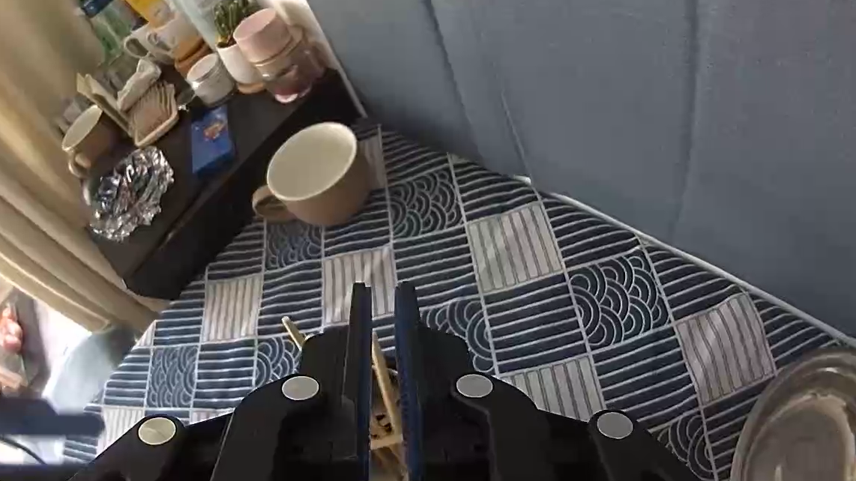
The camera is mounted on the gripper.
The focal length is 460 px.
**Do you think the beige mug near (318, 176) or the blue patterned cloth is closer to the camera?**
The blue patterned cloth.

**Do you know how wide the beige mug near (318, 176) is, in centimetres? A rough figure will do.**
11 centimeters.

